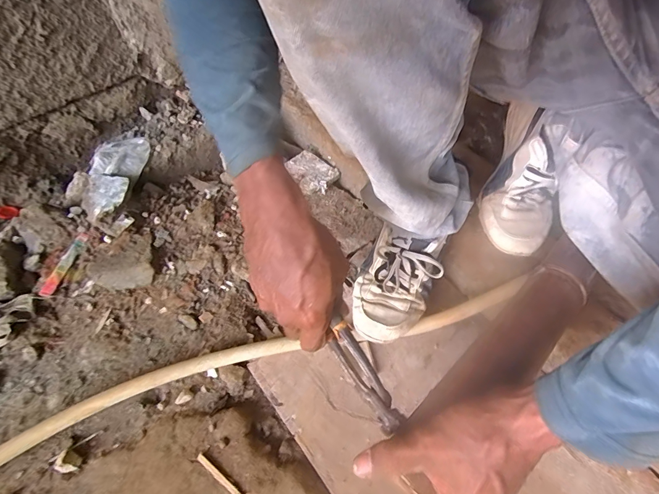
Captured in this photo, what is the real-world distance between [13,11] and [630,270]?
777 millimetres

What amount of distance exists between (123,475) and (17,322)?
24.4cm

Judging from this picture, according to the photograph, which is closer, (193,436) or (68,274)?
(193,436)

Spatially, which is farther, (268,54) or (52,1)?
(52,1)

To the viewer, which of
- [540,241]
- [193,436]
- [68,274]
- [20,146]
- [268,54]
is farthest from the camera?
[20,146]

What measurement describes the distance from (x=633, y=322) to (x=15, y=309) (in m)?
0.675

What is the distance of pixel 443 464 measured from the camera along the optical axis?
27.2 centimetres

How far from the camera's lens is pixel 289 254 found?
0.299 meters

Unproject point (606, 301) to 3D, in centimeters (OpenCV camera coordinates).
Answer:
(36.1, 7.0, 47.1)

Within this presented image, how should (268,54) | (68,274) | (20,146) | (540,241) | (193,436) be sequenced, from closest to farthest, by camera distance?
(268,54), (193,436), (540,241), (68,274), (20,146)

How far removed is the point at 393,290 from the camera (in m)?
0.476

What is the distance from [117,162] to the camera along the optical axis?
0.626m

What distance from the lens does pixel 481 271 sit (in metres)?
0.495

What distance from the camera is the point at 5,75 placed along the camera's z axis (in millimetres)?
522

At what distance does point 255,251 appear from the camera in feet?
1.018

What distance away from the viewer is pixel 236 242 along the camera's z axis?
56.3 centimetres

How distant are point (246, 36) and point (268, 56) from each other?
0.023m

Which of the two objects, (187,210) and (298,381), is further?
(187,210)

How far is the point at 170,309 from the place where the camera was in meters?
0.526

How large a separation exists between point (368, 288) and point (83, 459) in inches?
14.88

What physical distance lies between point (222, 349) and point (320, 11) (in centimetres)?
43.8

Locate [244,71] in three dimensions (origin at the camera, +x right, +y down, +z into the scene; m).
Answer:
(-0.067, -0.141, 0.296)

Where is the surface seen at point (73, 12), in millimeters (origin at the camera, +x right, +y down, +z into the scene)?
(-352, -324, 517)
